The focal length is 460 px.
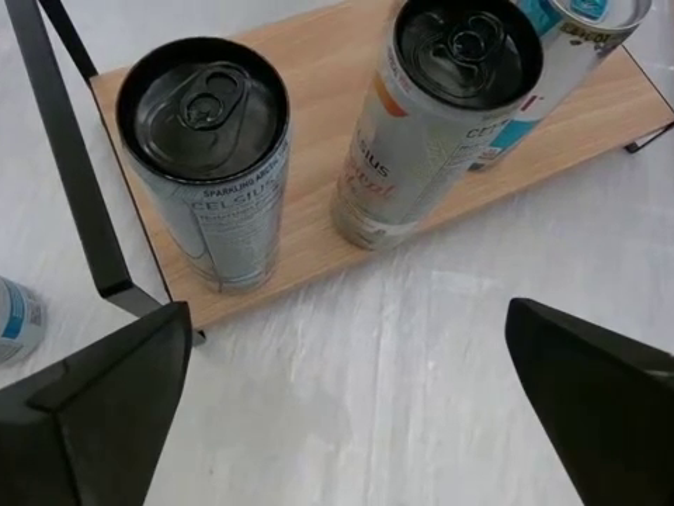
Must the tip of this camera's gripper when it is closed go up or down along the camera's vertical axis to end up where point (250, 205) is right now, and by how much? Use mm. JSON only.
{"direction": "up", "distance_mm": 35}

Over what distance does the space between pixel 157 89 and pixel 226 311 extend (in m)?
0.16

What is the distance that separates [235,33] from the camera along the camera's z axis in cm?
39.2

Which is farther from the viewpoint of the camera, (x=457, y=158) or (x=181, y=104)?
(x=457, y=158)

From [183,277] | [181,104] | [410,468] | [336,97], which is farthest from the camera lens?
[336,97]

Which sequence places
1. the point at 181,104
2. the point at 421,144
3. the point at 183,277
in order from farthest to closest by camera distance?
1. the point at 183,277
2. the point at 421,144
3. the point at 181,104

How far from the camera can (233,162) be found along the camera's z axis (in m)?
0.14

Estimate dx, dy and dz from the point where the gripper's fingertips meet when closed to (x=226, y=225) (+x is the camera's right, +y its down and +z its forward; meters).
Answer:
(-0.043, -0.029, 0.054)

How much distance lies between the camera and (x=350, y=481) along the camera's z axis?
0.29 metres

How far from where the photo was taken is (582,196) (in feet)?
1.28

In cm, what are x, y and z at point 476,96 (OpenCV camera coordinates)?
(4.8, -5.4, 16.2)

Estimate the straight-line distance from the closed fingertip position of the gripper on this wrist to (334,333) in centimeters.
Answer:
21.7

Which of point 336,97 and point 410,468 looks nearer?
point 410,468

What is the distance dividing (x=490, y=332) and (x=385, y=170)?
0.18m

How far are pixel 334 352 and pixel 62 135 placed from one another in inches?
8.58

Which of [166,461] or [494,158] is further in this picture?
[494,158]

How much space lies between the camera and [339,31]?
34.7 cm

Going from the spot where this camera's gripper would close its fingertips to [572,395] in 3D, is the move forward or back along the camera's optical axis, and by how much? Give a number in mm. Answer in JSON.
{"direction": "back", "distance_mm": 19}

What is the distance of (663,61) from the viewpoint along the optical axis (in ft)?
1.48

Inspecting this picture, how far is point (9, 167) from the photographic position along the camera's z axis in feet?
1.07

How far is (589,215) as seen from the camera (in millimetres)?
385

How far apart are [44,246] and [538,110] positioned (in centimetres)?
33.0

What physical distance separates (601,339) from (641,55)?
47.3 cm

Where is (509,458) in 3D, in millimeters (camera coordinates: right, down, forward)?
(115, 138, 315)

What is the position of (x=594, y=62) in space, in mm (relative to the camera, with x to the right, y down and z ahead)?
(123, -91, 229)

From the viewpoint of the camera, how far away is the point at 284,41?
0.34m

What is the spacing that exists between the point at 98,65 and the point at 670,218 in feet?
1.59
